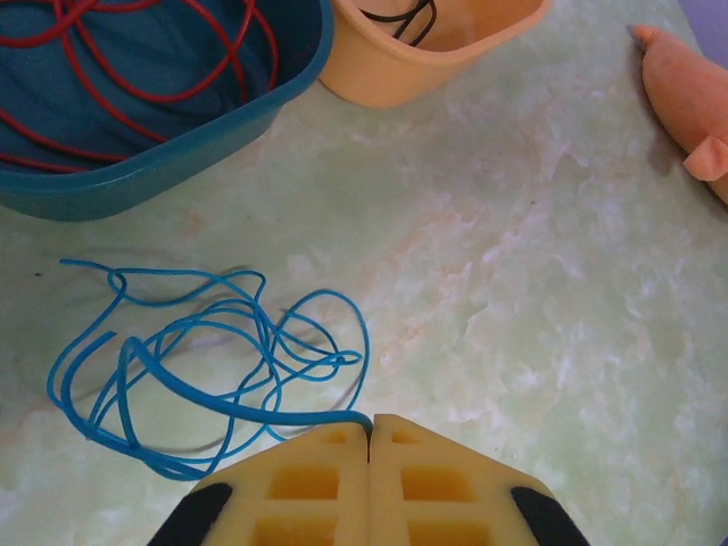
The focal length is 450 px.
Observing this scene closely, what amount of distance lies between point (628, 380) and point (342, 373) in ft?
0.706

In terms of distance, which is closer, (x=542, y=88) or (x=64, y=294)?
(x=64, y=294)

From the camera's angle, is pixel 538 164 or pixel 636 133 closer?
pixel 538 164

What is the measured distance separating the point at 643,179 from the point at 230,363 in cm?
36.3

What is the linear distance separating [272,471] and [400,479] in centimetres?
2.0

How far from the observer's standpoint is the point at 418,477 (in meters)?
0.070

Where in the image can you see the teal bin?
(172, 171)

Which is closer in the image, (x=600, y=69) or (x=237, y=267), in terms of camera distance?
(x=237, y=267)

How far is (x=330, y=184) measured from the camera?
0.812 feet

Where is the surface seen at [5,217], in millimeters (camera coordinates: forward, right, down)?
(180, -146, -22)

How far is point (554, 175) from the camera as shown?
12.90 inches

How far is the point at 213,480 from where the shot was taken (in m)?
0.065

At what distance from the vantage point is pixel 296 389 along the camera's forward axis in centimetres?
21.4

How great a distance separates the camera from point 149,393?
18.8 centimetres

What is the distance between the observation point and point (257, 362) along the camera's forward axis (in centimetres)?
20.9

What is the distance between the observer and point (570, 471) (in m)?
0.271

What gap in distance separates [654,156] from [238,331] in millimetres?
385

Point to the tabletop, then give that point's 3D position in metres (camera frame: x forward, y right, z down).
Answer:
[546,286], at (0.298, 0.122, 0.009)

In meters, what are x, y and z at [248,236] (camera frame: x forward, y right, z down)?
(0.221, -0.057, -0.018)
